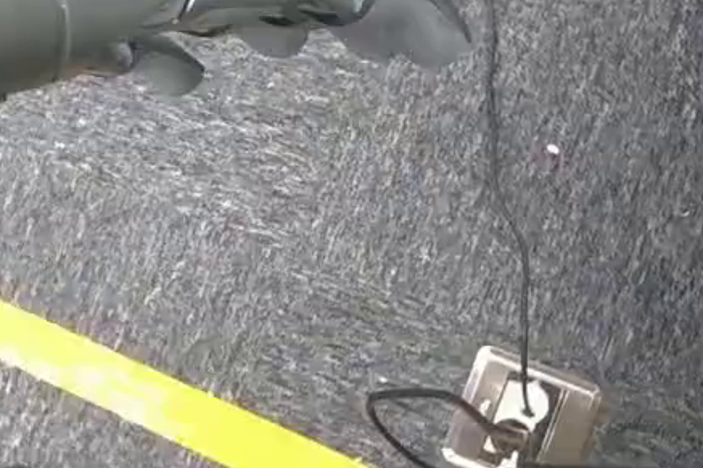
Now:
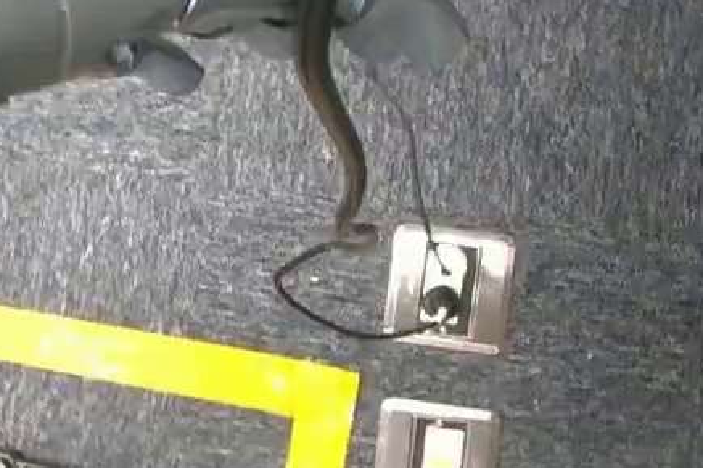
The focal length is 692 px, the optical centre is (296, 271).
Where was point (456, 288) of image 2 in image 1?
[528, 425]
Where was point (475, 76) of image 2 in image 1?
[599, 212]
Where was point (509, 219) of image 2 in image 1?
[601, 368]
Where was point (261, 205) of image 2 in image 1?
[345, 289]
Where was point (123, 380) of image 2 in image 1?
[161, 431]
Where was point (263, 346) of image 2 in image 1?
[314, 434]
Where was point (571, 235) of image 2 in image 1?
[664, 401]
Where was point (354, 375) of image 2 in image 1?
out of view
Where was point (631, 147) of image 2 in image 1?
out of view
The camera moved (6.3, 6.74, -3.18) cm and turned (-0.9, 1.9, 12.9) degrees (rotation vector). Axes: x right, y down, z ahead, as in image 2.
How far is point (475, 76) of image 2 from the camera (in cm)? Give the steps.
Same point in image 1: (599, 212)
Lens distortion: small
With the camera's turn undone = (599, 212) rotated by (0.9, -1.9, -12.9) degrees = (551, 139)
Disparity in x = 551 - 475 = 76 px
Pixels from centre = 551 - 296 = 255 px
Depth = (focal length * move right - pixels from centre * move ahead) / disparity = (692 * 6.3 - 255 * (-3.18)) / 76 = (4359.6 - (-810.9)) / 76 = 5170.5 / 76 = 68.0 cm
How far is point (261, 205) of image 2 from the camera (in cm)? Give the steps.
Same point in image 1: (345, 289)
Lens distortion: small
With the camera's turn undone = (345, 289) rotated by (0.9, -1.9, -12.9) degrees = (324, 269)
Disparity in y = 269 - 205 = 64 px
Pixels from centre = 269 - 271 = -2 px
Depth = (focal length * move down - pixels from centre * move ahead) / disparity = (692 * 6.74 - (-2) * (-3.18)) / 64 = (4664.08 - 6.36) / 64 = 4657.72 / 64 = 72.8 cm
